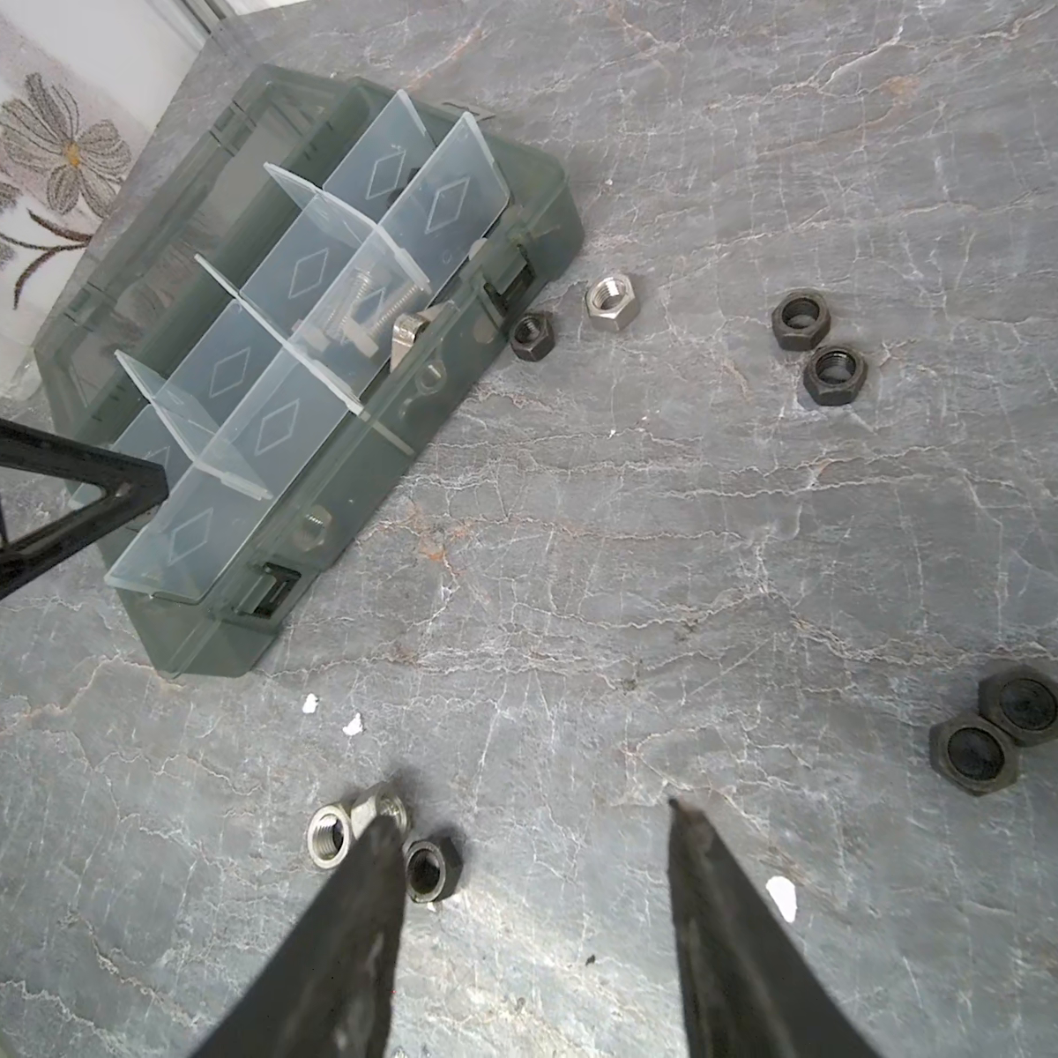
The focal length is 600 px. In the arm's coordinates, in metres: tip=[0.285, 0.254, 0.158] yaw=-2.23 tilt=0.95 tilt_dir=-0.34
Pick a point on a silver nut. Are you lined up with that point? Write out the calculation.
Silver nut: at (613, 302)
Spot straight below the gripper: (692, 814)
Error right in the image: about -0.013 m
Error up in the image: about 0.220 m
Image right, in the arm's axes = (cos(yaw), sin(yaw)) = (cos(-2.23), sin(-2.23)) = (-0.612, -0.790)
Image up, in the arm's axes = (-sin(yaw), cos(yaw)) = (0.790, -0.612)
Move = error right * image right + error up * image up = -0.013 * (-0.612, -0.790) + 0.220 * (0.790, -0.612) = (0.182, -0.124) m
Target = tip + move = (0.285, 0.254) + (0.182, -0.124) = (0.467, 0.130) m
Distance to move = sqrt(0.182^2 + (-0.124)^2) = 0.220 m
Lined up (within 0.02 m)? 0.220 >= 0.02, so no
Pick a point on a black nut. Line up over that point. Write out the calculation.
Black nut: at (1024, 699)
Spot straight below the gripper: (692, 814)
Error right in the image: about 0.107 m
Error up in the image: about 0.031 m
Image right, in the arm's axes = (cos(yaw), sin(yaw)) = (cos(-2.23), sin(-2.23)) = (-0.612, -0.790)
Image up, in the arm's axes = (-sin(yaw), cos(yaw)) = (0.790, -0.612)
Move = error right * image right + error up * image up = 0.107 * (-0.612, -0.790) + 0.031 * (0.790, -0.612) = (-0.041, -0.104) m
Target = tip + move = (0.285, 0.254) + (-0.041, -0.104) = (0.244, 0.150) m
Distance to move = sqrt((-0.041)^2 + (-0.104)^2) = 0.112 m
Lined up before the move (within 0.02 m)? 0.112 >= 0.02, so no
